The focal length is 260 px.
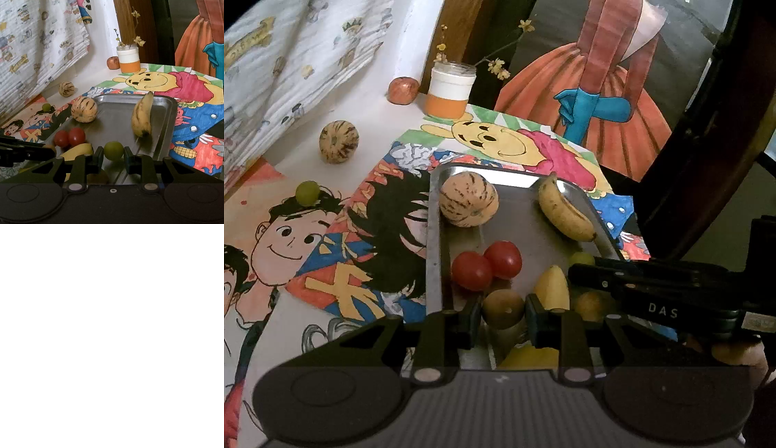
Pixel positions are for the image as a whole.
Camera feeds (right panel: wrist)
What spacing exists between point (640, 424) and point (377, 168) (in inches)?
12.52

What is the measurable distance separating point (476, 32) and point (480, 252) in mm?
539

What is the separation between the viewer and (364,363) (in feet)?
0.196

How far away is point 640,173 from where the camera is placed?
2.749 ft

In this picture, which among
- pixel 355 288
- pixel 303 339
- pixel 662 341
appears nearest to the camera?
pixel 662 341

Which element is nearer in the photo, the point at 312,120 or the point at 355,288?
the point at 355,288

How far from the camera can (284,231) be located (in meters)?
0.167

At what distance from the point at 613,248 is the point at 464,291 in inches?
6.92

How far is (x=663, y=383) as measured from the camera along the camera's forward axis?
0.048 meters

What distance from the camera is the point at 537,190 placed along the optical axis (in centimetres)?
33.5

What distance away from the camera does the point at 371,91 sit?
392 millimetres

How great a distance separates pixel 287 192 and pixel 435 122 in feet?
0.994

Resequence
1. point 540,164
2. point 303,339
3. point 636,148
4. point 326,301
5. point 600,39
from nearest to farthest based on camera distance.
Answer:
point 303,339
point 326,301
point 540,164
point 600,39
point 636,148

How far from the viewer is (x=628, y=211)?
36.8 cm

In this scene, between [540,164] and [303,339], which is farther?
[540,164]

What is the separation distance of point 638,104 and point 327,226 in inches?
34.44

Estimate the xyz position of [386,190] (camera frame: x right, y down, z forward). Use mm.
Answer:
(-122, -51, 248)

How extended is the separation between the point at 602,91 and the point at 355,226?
0.774 metres

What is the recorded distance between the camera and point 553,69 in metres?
0.622

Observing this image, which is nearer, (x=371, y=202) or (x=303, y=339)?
(x=303, y=339)

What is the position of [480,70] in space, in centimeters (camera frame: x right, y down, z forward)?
(-6.4, -50.0, 64.1)

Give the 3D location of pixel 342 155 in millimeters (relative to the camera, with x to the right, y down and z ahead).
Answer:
(-185, -98, 244)

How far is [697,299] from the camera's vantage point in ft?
0.395
